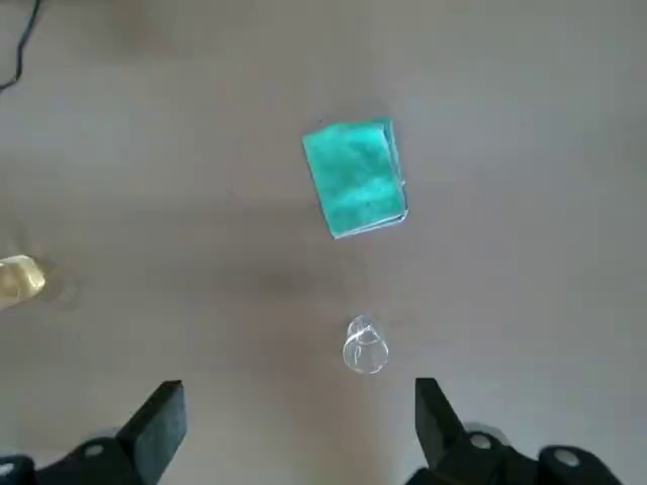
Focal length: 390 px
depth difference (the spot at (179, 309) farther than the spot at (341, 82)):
9.2 cm
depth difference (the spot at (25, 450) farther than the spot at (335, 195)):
15.9 cm
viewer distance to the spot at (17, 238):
61.1 cm
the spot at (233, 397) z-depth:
63.1 cm
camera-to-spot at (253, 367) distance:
61.5 cm
